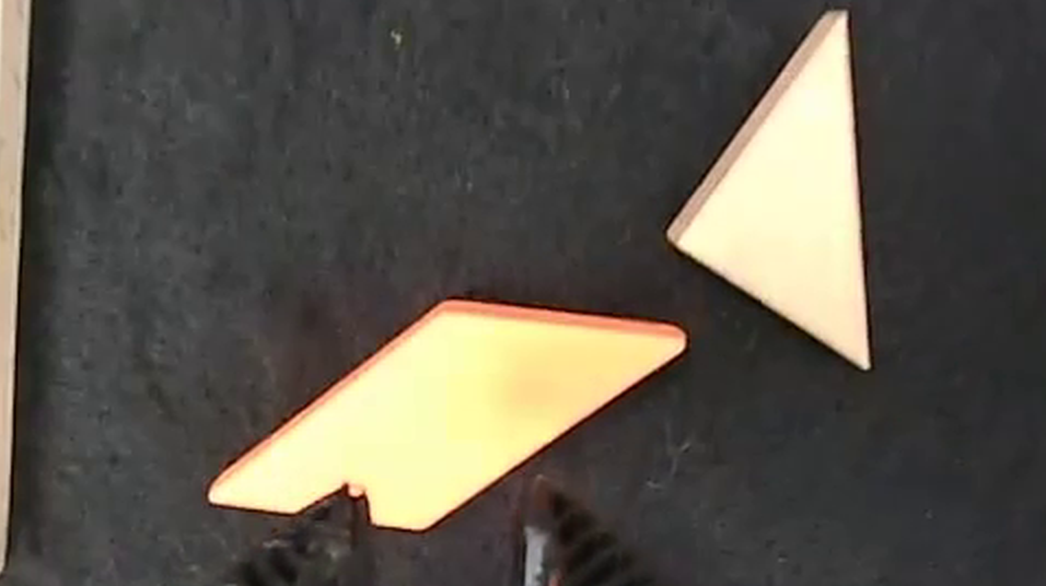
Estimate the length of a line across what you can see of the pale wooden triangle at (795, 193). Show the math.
Actual size ≈ 2.2 cm
Endpoints: (688, 200), (858, 189)
Apparent size = √((858 - 688)² + (200 - 189)²) = 170 px
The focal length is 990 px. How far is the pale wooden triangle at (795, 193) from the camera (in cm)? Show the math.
Depth = focal length × actual size / apparent size = 990 × 2.2 / 170 = 12.8 cm
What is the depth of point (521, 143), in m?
0.141
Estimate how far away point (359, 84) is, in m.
0.139
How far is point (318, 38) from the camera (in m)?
0.137
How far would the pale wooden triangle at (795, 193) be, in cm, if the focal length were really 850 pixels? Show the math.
Depth = focal length × actual size / apparent size = 850 × 2.2 / 170 = 11.0 cm
